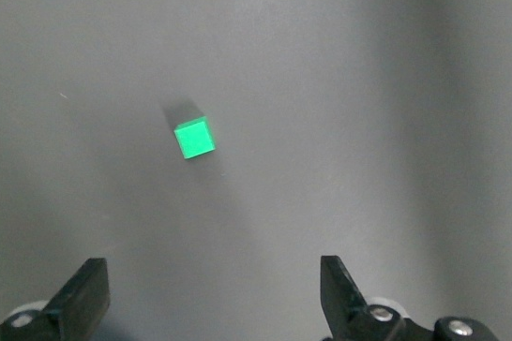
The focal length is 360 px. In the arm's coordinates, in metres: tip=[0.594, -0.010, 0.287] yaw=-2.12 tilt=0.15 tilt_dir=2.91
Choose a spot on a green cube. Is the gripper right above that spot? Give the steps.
Green cube: at (194, 137)
Going straight down, the gripper lands at: (218, 141)
Gap right in the image ≈ -0.026 m
Gap up in the image ≈ 0.014 m
Image right, in the arm's axes = (cos(yaw), sin(yaw)) = (cos(-2.12), sin(-2.12)) = (-0.522, -0.853)
Image up, in the arm's axes = (-sin(yaw), cos(yaw)) = (0.853, -0.522)
Move = gap right × image right + gap up × image up = -0.026 × (-0.522, -0.853) + 0.014 × (0.853, -0.522) = (0.026, 0.015) m
Goal = tip + move = (0.594, -0.010) + (0.026, 0.015) = (0.620, 0.005) m
Distance to move = √(0.026² + 0.015²) = 0.030 m
Lined up (within 0.02 m)? 0.030 ≥ 0.02, so no
